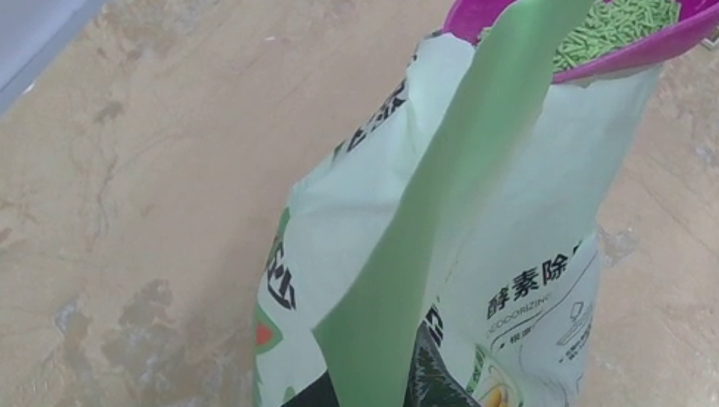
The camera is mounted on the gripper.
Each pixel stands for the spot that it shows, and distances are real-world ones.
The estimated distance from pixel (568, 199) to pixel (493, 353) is 5 centimetres.
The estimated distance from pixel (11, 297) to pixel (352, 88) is 27 centimetres.
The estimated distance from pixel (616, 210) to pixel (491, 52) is 37 centimetres.
